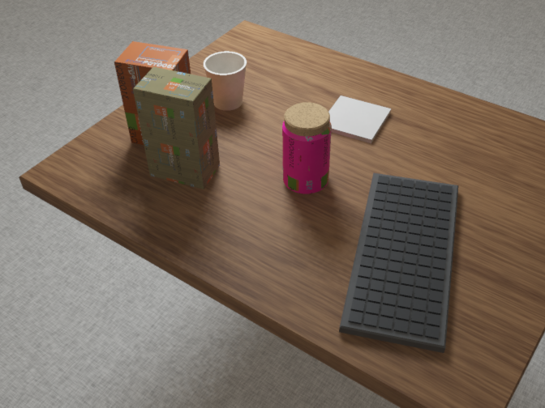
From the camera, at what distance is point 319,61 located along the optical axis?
4.266ft

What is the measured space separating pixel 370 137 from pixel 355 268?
0.969 feet

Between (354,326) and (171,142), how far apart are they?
1.279 feet

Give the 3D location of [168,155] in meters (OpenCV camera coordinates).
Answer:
(-0.160, -0.075, 1.016)

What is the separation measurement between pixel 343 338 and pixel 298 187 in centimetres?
26.8

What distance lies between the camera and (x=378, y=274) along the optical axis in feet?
2.911

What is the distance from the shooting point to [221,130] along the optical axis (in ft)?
3.764

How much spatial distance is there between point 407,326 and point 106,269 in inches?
45.75

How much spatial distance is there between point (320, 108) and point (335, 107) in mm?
210

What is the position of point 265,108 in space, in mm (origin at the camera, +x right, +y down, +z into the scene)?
(-12, -173, 1192)

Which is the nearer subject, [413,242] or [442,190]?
[413,242]

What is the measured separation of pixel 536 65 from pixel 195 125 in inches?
75.82

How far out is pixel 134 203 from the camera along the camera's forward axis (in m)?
1.020

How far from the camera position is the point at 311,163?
0.977m

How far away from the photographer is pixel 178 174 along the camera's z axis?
1.038 m

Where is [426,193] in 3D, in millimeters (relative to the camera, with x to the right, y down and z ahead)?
(232, -17, 1004)

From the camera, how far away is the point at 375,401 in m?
1.512

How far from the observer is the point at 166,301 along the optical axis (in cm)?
172.6

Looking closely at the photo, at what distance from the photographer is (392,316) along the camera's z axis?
838 mm
